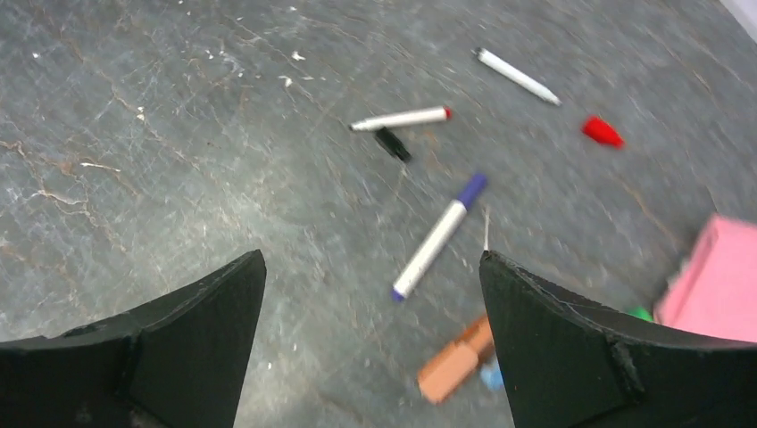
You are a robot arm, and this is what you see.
Query: Would the purple-capped pen @ x=453, y=216 survive a crop that discards everything to the left of the gripper? Format: JSON
Result: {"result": "yes"}
Query: If this photo were placed immediately to the left of another photo, would the small red pen cap @ x=597, y=129 be closer to the join than to this photo's outer edge? Format: JSON
Result: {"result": "yes"}
Query: A crop window starts centred on the image; to move it farther from the small red pen cap @ x=597, y=129, should it slide right or left? Format: JSON
Result: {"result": "left"}
